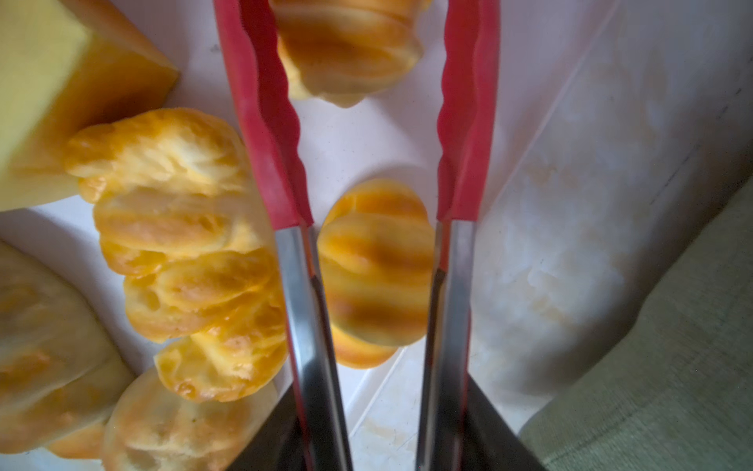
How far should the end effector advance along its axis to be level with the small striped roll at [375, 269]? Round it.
3 cm

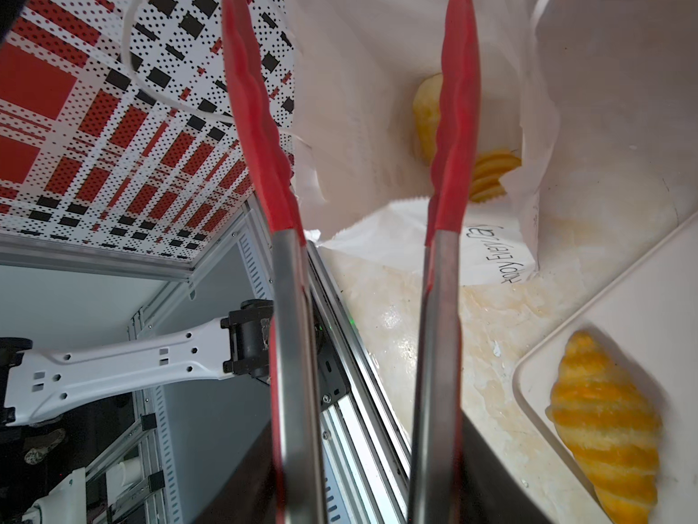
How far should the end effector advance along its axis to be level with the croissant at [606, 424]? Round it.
10 cm

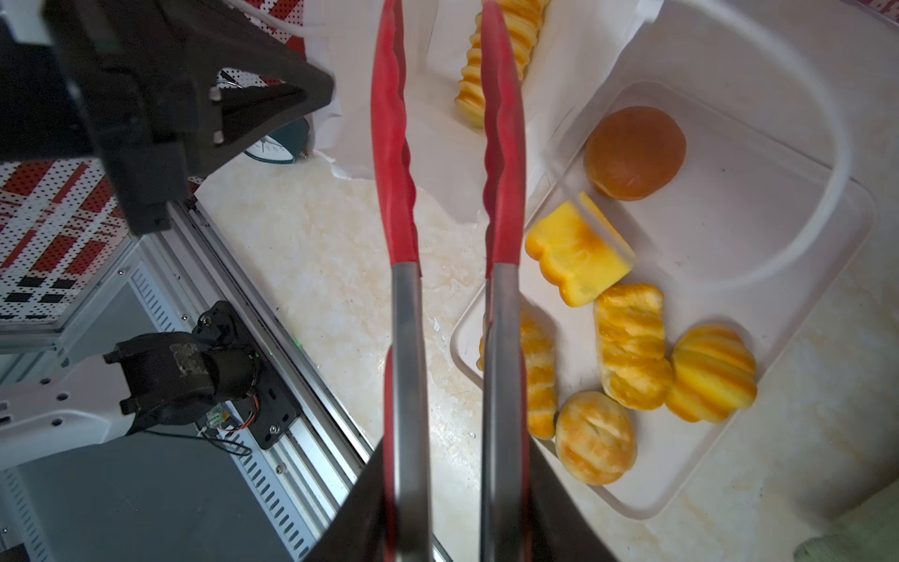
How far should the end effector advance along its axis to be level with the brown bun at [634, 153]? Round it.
28 cm

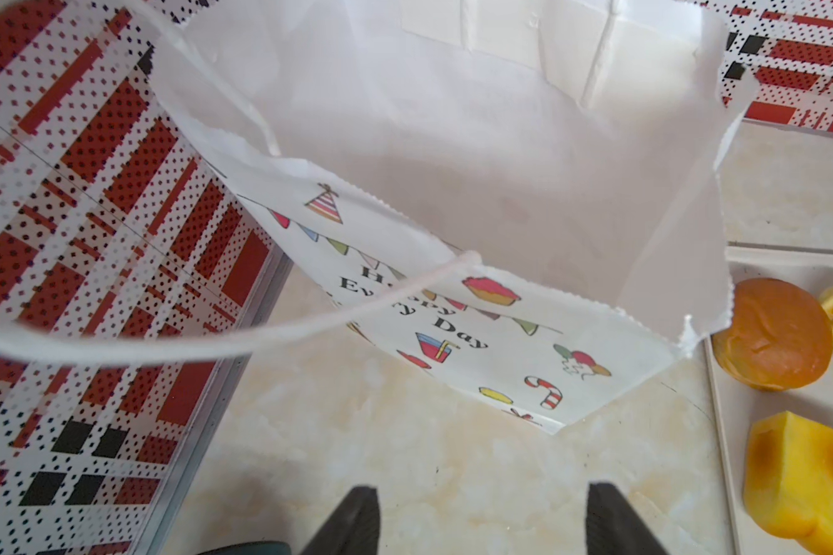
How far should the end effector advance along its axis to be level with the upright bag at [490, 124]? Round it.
22 cm

